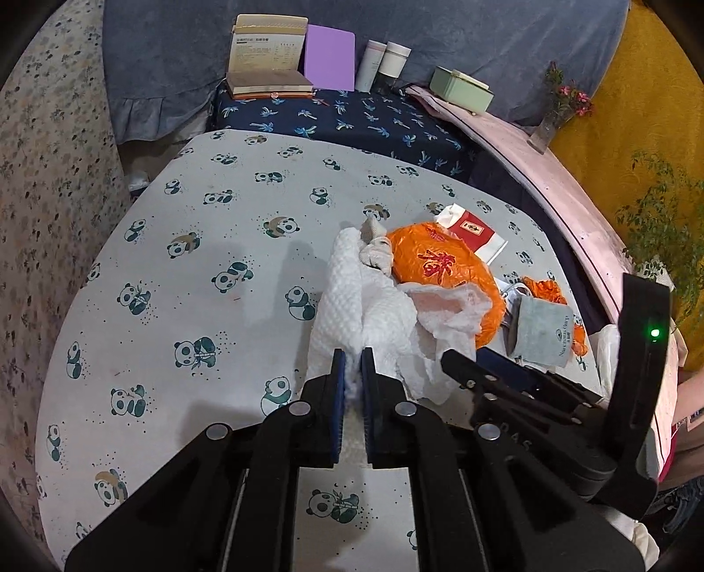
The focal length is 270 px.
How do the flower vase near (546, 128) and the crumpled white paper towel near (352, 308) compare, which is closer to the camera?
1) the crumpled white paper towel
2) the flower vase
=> 1)
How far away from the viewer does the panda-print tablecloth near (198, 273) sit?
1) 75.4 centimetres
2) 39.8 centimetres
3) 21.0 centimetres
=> 3)
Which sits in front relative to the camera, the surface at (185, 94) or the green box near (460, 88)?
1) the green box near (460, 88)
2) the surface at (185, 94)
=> 2)
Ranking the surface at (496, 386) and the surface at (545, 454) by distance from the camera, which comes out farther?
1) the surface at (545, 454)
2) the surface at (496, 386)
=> 2)
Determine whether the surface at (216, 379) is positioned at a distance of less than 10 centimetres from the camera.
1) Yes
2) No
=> 2)
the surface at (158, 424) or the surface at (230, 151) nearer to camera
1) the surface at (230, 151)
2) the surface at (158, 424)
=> 2)
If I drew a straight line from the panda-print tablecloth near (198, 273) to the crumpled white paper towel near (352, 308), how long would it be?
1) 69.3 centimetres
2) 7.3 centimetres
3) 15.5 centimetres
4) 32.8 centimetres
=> 3)
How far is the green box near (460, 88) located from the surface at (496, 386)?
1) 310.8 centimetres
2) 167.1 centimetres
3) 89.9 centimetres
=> 3)
